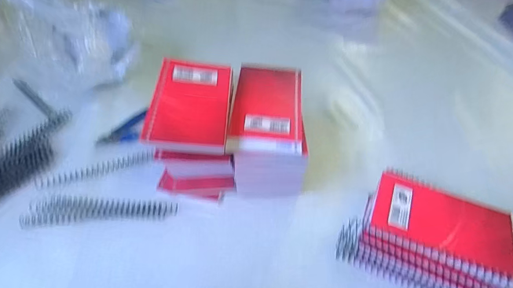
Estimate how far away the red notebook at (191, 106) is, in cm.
36.3
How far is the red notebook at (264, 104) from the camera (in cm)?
39.2
